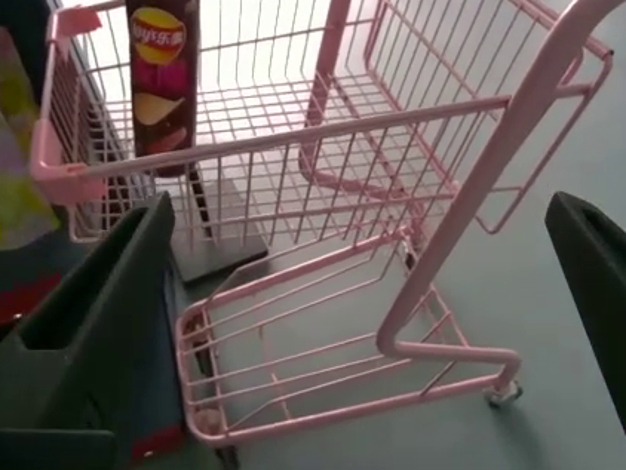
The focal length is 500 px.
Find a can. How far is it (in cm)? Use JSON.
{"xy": [159, 135], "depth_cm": 49.2}
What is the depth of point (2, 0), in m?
0.543
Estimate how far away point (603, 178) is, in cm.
145.8
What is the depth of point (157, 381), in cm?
86.2
